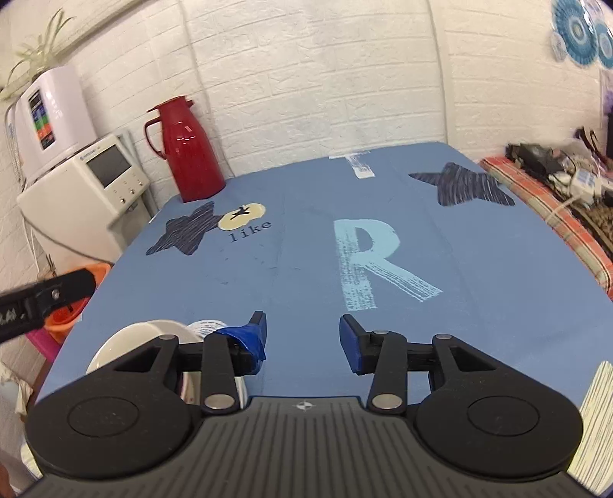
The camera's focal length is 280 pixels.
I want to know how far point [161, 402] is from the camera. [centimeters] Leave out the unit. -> 5.1
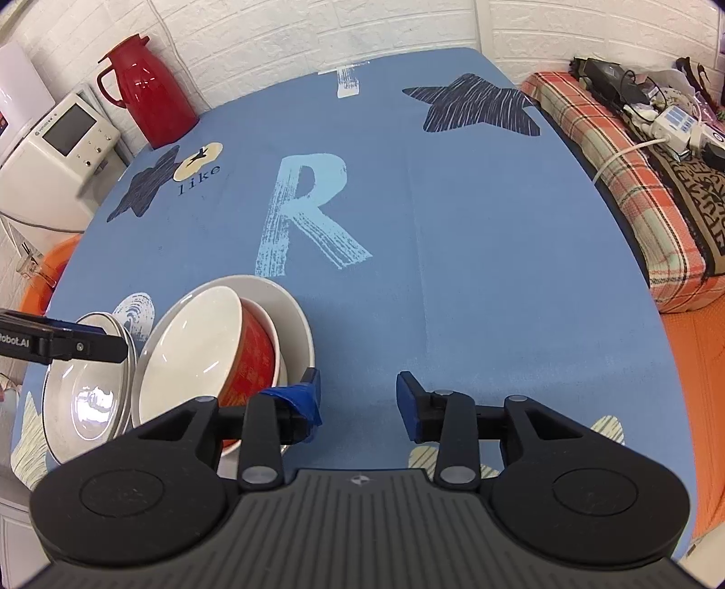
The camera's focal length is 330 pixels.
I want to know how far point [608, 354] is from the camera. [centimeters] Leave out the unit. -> 19.5
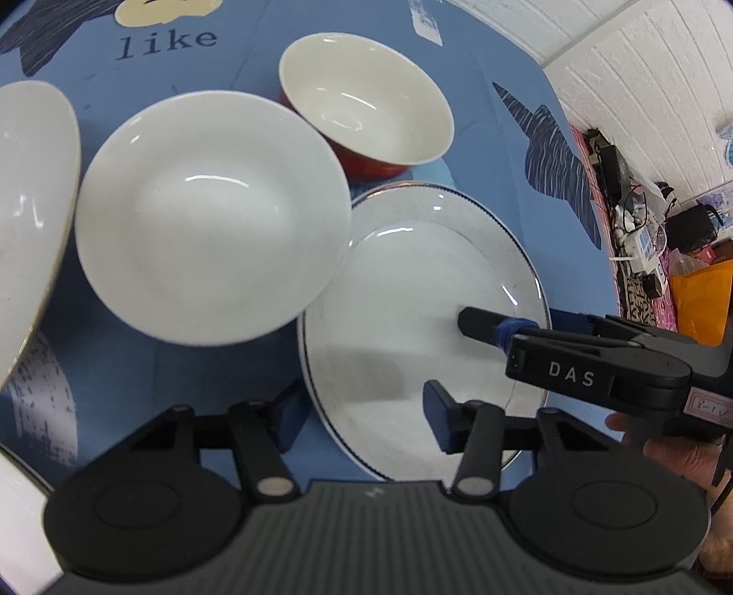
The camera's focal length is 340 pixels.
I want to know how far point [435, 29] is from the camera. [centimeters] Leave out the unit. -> 32.2
